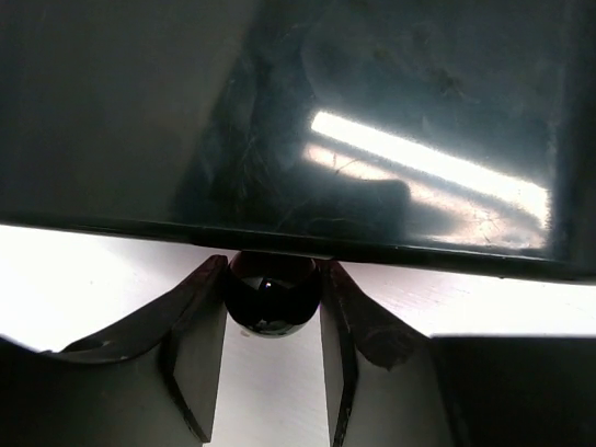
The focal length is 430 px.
What margin of depth does the spot at (225, 365) have over the spot at (3, 101), in millimeters? Answer: about 179 mm
Say the depth of the spot at (287, 174). In millimeters, please. Answer: about 103 mm
Is the spot at (275, 162) more remote from the camera than the spot at (356, 436)? Answer: yes
What depth would a depth sensor at the camera report for the spot at (589, 24), in millimeters? Answer: about 99 mm
The spot at (311, 36) — depth, in millimeters? Answer: about 103 mm
